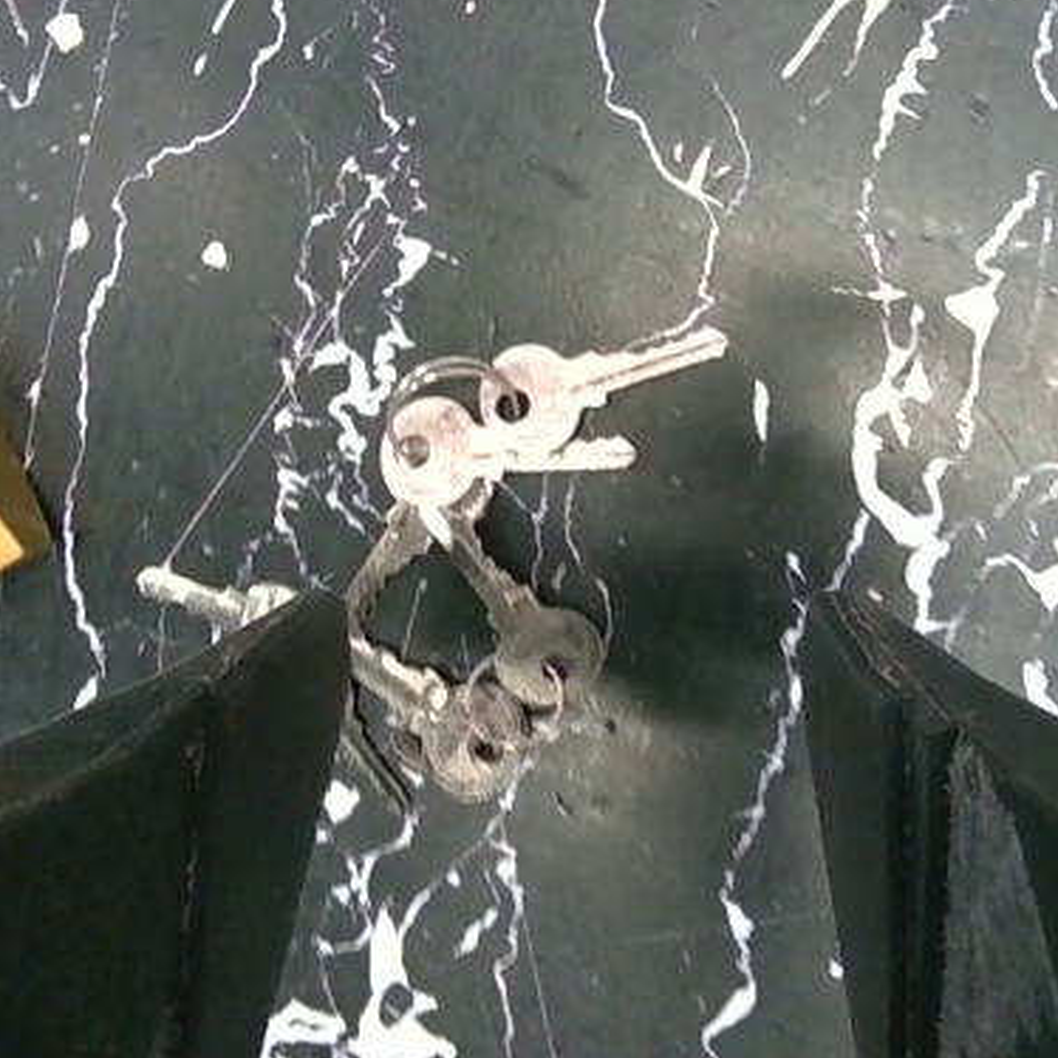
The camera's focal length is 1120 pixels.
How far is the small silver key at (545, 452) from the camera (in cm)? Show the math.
Physical size ≈ 4.4 cm
Edge pixels: (383, 452), (635, 452)
Apparent size = 635 - 383 = 252 px
Depth = focal length · physical size / apparent size = 1120 · 4.4 / 252 = 19.6 cm
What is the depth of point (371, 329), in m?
0.199
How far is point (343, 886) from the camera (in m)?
0.211
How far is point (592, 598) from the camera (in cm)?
20.0
